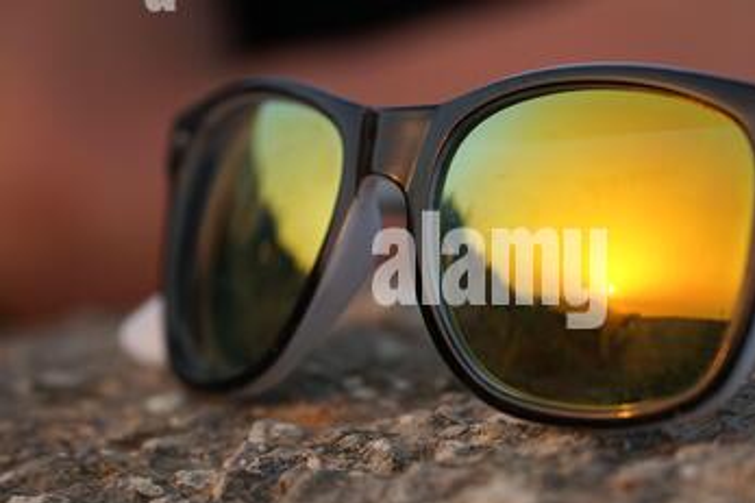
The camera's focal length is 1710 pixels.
Prompt: Need depth of the orange reflective lens seen at <649, 240> from the camera. [cm] A rough figure will do. Leave out the unit.
Response: 24

Prompt: Compute the depth of the black sunglasses frame seen at <425, 162> in camera coordinates. [cm] A rough figure will do. Leave out the unit.
Response: 26

Prompt: Find the real distance, not the image one, between the nose bridge of sunglasses seen at <399, 140> and the sunglasses seen at <534, 175>. [cm] A rough figure will do. Leave out the unit.
Response: 2

